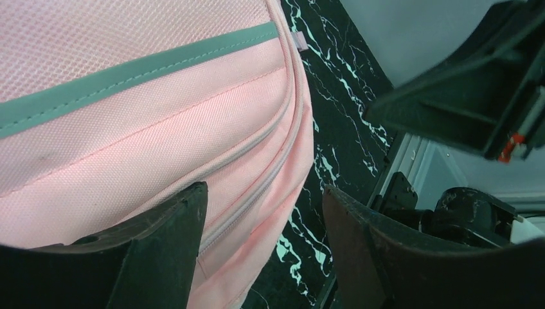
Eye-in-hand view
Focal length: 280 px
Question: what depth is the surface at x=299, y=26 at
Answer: 39.2 cm

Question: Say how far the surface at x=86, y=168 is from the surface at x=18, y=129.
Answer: 2.4 cm

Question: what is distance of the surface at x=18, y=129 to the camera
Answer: 9.3 cm

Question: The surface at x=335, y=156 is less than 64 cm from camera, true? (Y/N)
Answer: Y

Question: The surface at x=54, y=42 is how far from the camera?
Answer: 9.9 cm

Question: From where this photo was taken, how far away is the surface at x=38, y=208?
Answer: 9.7 cm

